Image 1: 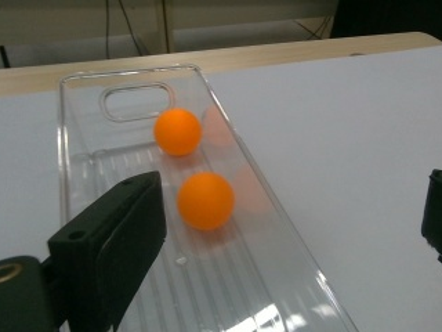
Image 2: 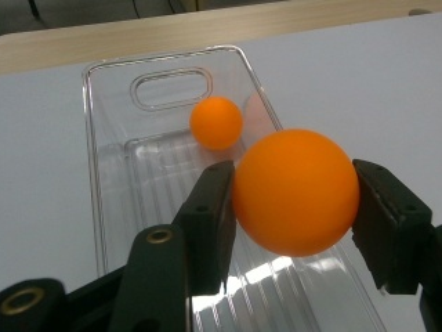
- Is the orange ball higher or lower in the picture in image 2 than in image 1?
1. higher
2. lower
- 1.
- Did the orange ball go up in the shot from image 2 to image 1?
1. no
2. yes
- 1.
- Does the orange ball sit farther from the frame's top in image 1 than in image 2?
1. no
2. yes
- 2.
